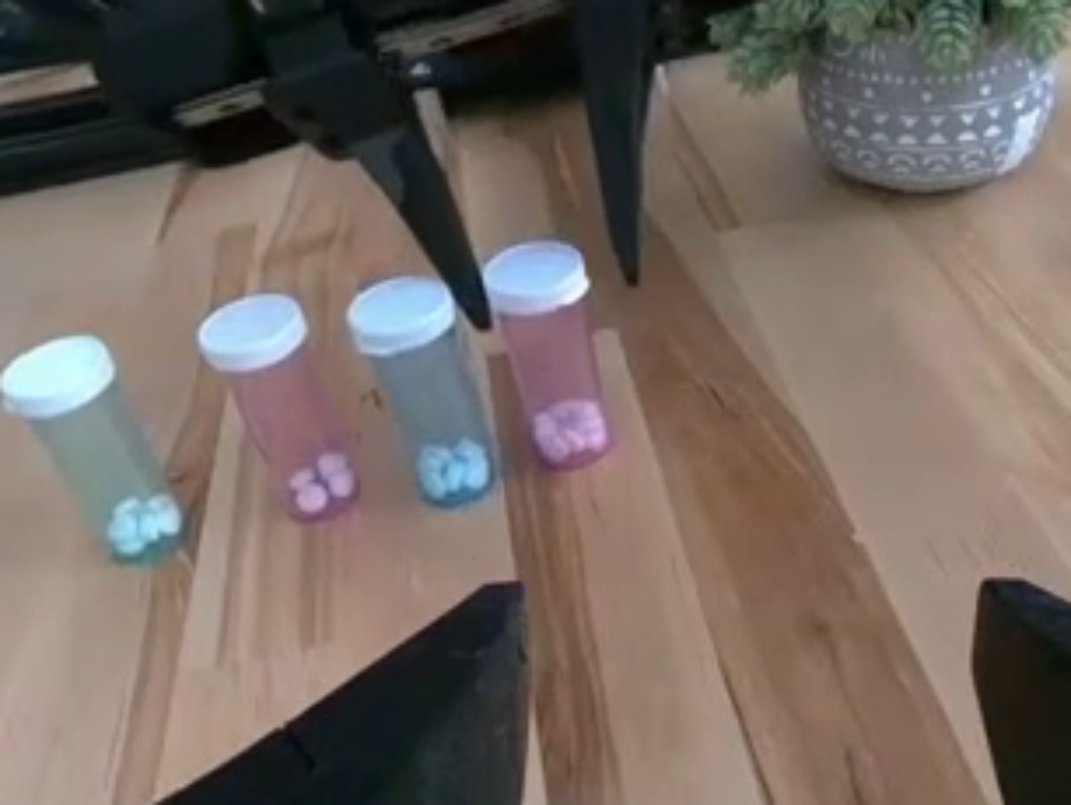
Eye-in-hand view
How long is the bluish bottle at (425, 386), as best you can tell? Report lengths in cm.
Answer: close to 6.4 centimetres
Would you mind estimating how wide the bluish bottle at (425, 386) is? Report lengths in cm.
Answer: It's about 2.4 centimetres across.
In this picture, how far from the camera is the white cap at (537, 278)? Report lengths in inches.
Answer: 11.6 inches from the camera.
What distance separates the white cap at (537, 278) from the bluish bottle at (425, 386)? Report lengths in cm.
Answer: They're about 4.0 centimetres apart.
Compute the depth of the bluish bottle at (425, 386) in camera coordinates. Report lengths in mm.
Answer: Roughly 296 millimetres from the viewpoint.
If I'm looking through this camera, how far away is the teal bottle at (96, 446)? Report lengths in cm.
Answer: Maybe 29.6 centimetres.
